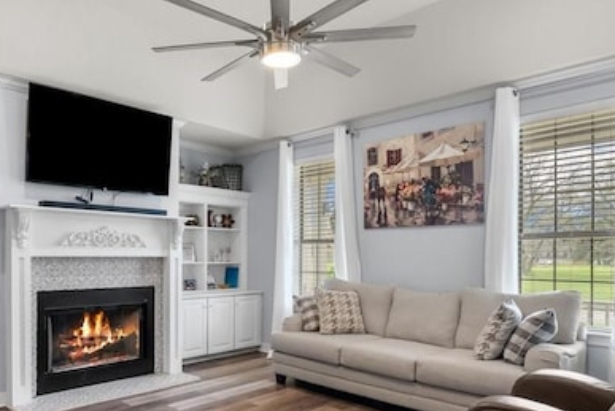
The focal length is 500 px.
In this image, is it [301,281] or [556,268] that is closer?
[556,268]

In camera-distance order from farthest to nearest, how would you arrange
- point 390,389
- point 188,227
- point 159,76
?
point 188,227, point 159,76, point 390,389

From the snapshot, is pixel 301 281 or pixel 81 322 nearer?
pixel 81 322

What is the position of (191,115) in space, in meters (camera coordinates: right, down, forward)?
(-1.27, -0.97, 5.32)

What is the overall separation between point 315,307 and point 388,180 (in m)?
1.54

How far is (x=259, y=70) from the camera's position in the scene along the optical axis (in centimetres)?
594

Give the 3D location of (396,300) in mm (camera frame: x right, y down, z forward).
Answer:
(833, 929, 4875)

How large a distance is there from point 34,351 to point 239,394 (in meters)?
1.86

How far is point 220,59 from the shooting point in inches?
210

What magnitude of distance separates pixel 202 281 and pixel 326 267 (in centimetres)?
156

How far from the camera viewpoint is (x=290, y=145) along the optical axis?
622cm

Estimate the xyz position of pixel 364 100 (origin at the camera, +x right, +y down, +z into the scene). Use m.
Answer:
(0.55, -1.06, 5.36)

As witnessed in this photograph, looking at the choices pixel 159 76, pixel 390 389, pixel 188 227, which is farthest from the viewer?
pixel 188 227

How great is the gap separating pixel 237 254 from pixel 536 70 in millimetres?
3929

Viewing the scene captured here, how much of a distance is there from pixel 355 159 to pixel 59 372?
3.74 metres

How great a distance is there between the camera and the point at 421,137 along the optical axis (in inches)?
205

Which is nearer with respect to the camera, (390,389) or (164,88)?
(390,389)

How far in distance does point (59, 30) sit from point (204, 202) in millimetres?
2612

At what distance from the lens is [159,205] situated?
199 inches

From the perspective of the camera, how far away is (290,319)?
499 cm

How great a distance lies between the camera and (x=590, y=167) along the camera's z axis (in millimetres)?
4367

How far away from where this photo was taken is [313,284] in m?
6.15

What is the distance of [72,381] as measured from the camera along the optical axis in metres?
4.21
